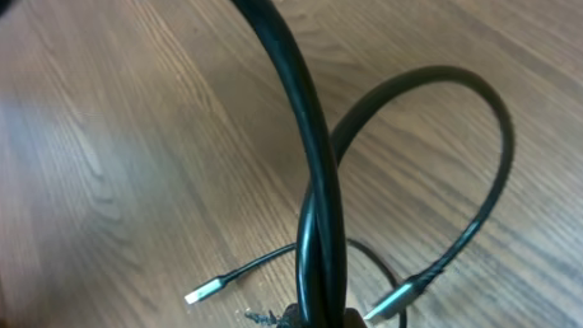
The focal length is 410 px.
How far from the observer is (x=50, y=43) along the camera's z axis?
66.1 cm

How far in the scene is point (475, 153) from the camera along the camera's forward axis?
0.941 feet

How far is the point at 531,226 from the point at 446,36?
0.167 m

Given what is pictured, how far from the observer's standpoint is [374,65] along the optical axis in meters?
0.355

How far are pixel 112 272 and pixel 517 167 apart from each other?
387 millimetres

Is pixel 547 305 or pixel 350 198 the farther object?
pixel 350 198

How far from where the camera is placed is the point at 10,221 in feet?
1.819

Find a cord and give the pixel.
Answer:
[301,102]

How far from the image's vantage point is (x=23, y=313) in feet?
1.584

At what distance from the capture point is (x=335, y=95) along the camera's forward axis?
0.365 meters

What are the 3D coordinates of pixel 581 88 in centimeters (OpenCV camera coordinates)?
(19.9, -5.2, 26.4)

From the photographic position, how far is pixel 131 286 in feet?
1.355

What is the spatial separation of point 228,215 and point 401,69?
0.199m

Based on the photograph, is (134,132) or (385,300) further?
(134,132)

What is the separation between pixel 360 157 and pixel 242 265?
136 mm

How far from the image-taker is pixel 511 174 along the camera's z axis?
0.883 ft

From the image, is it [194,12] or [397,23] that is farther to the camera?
[194,12]

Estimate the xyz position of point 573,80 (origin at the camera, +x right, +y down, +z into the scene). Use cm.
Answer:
(19.6, -5.8, 26.8)
